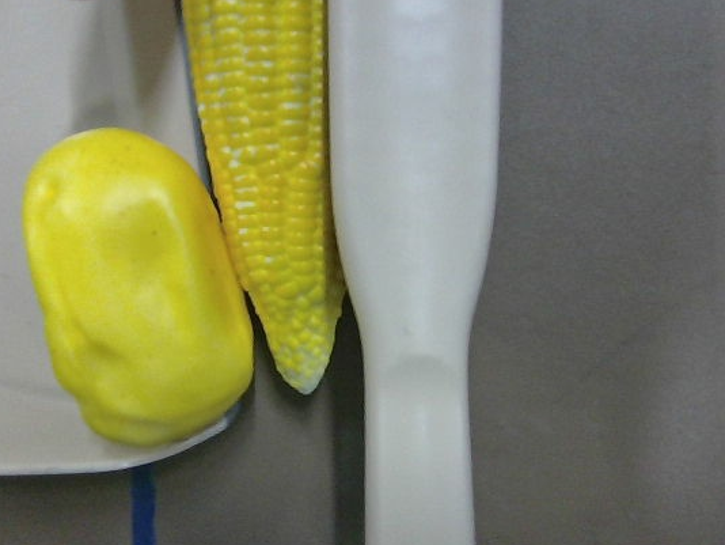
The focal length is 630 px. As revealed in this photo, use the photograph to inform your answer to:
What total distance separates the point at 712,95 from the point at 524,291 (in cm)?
7.9

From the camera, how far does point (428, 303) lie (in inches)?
5.38

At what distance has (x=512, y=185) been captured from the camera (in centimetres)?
19.8

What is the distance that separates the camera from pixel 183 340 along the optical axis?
0.561 ft

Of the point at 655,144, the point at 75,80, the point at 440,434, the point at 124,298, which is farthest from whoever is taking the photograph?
the point at 75,80

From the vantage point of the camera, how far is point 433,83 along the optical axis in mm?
136

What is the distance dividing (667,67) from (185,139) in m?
0.15

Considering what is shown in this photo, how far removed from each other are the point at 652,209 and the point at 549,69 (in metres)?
0.05

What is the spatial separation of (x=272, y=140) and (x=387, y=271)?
57 millimetres

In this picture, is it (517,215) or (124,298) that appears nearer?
(124,298)

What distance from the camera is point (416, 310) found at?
0.14 metres

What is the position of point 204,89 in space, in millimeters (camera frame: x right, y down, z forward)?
(-44, -51, 173)

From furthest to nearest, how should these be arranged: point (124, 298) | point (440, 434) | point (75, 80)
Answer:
point (75, 80)
point (124, 298)
point (440, 434)

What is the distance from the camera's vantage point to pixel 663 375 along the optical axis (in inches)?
7.77

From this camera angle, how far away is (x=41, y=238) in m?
0.17

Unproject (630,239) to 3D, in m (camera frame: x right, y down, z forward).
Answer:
(0.083, -0.010, 0.194)

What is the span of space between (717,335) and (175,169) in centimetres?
16.9

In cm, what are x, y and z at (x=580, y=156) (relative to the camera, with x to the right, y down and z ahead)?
(6.7, -3.6, 19.4)

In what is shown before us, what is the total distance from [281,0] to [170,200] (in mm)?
60

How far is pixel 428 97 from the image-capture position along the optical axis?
0.14 metres

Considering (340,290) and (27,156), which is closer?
(340,290)

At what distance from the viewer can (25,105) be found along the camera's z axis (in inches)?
8.88

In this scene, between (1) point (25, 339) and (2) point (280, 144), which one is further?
(1) point (25, 339)
